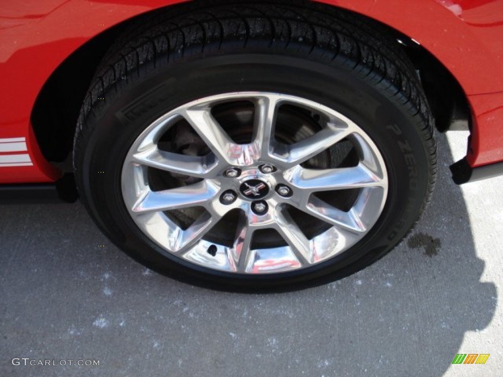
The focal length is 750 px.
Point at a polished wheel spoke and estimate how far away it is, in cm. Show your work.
Location: (334, 178)
Edges: (288, 179), (380, 178)
Size in the image = √((380 - 288)² + (179 - 178)²) = 92 px
True size ≈ 17.4 cm
Distance from the camera = focal length × true size / size in the image = 750 × 17.4 / 92 = 141.8 cm
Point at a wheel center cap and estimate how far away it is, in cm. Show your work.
Location: (254, 189)
Edges: (239, 189), (268, 190)
Size in the image = √((268 - 239)² + (190 - 189)²) = 29 px
True size ≈ 5.5 cm
Distance from the camera = focal length × true size / size in the image = 750 × 5.5 / 29 = 142.2 cm
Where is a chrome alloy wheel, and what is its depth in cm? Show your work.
Location: (254, 186)
Edges: (121, 182), (386, 188)
Size in the image = √((386 - 121)² + (188 - 182)²) = 265 px
True size ≈ 50.7 cm
Distance from the camera = focal length × true size / size in the image = 750 × 50.7 / 265 = 143.5 cm
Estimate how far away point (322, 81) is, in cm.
122.9
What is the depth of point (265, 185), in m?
1.404
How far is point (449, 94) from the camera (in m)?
1.410
